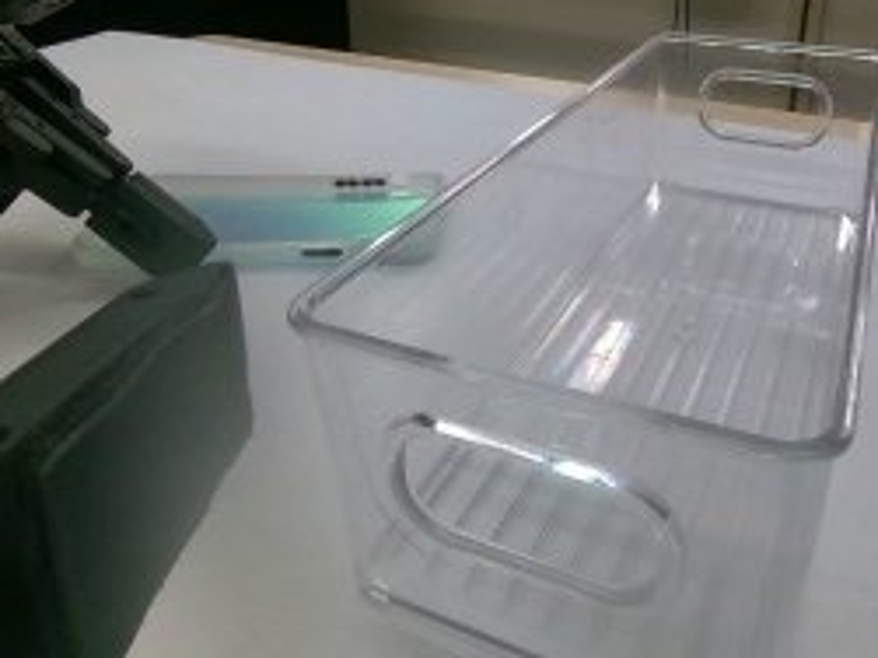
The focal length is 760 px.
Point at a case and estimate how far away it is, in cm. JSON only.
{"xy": [645, 488], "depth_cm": 11.9}
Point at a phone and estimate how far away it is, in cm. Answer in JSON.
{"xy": [302, 218], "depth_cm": 33.8}
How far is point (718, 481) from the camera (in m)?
0.115
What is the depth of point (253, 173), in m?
0.388
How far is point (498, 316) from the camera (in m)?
0.224
